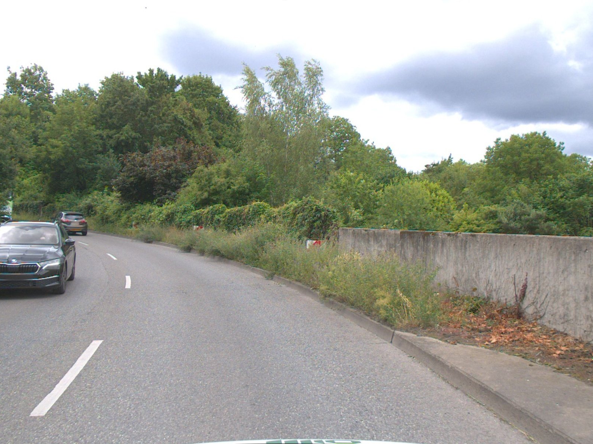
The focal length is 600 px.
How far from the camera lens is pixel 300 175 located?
35334 mm

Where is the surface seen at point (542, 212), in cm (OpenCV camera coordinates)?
(1527, -59, 3753)

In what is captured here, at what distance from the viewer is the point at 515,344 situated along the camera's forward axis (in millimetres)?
6609

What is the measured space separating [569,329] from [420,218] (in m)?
32.3

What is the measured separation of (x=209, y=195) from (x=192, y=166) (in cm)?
730

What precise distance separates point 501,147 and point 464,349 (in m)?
78.7

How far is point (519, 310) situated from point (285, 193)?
28497 millimetres

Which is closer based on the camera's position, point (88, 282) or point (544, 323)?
point (544, 323)

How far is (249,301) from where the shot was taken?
11.5m

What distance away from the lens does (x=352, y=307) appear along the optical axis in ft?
32.6

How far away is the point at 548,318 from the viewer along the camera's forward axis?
7.34m

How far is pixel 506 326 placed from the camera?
7267mm

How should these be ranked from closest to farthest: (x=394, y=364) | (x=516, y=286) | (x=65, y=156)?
(x=394, y=364)
(x=516, y=286)
(x=65, y=156)

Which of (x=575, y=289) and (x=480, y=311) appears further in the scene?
(x=480, y=311)

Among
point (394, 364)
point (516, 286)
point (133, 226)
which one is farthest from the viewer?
point (133, 226)

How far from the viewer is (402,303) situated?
8148 mm

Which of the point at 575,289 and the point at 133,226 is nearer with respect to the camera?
the point at 575,289

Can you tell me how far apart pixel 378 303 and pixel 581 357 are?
3.27 m

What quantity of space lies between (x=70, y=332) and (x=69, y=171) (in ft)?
152

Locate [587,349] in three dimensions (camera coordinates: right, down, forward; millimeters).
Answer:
(2934, 1230, 6115)

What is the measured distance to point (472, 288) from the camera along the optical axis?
9.30 metres

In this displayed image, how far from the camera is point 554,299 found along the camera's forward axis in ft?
23.8

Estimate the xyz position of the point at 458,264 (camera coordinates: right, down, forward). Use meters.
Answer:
(2.64, 0.66, 9.81)
